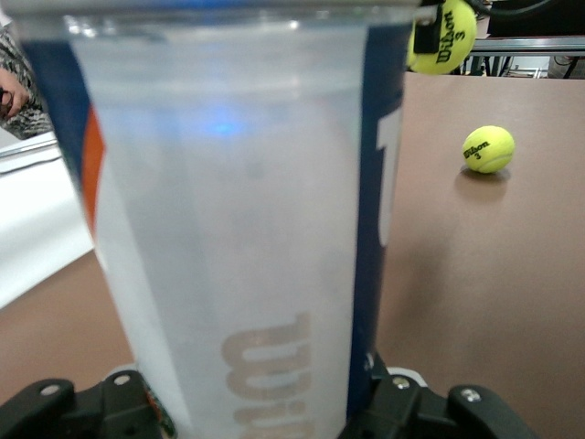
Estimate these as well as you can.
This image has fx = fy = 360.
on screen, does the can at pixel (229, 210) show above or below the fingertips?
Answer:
above
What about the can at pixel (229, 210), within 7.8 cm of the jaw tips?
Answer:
no
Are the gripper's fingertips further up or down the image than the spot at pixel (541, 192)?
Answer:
down
